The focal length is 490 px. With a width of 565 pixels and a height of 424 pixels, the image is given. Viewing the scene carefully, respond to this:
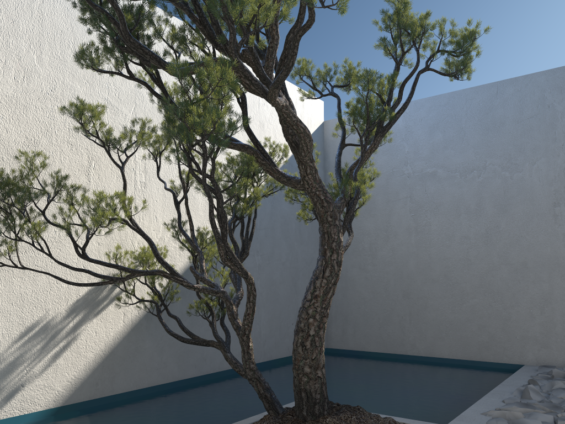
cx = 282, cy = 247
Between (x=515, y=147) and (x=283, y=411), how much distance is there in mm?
3572

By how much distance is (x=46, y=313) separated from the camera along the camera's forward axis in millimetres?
3079

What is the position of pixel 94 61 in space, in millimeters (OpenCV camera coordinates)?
(-946, -933, 2450)

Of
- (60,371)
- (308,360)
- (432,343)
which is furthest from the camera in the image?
(432,343)

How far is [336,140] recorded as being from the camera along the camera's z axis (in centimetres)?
588

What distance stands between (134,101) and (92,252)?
3.93ft

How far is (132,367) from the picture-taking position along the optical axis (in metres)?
3.58

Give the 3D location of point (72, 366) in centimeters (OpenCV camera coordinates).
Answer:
(-138, 78, 320)

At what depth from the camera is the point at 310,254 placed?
5607 mm

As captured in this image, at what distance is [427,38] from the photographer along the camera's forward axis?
2.72 m

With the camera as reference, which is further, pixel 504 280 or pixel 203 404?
pixel 504 280

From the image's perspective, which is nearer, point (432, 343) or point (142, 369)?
point (142, 369)

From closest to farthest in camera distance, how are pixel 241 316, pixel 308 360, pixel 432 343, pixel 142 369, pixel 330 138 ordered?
1. pixel 308 360
2. pixel 142 369
3. pixel 241 316
4. pixel 432 343
5. pixel 330 138

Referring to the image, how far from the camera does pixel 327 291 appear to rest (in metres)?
2.44

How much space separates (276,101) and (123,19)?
0.70m

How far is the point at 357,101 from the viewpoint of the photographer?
2.86 metres

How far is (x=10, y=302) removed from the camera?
291 centimetres

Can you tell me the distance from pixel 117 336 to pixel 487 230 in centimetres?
355

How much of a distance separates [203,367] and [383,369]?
1.70 metres

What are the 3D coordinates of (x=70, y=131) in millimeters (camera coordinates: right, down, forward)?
(-1417, -775, 3269)

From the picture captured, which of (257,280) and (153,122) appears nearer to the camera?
(153,122)

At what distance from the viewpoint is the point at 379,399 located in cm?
345

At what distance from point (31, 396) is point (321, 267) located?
1.97 metres
